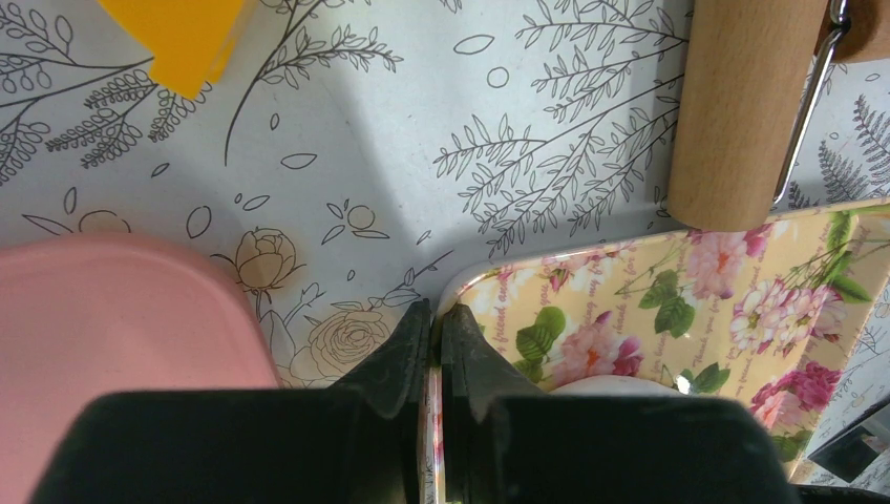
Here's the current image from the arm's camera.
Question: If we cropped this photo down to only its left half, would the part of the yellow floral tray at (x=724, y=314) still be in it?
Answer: no

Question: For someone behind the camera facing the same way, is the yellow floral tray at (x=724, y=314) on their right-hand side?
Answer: yes

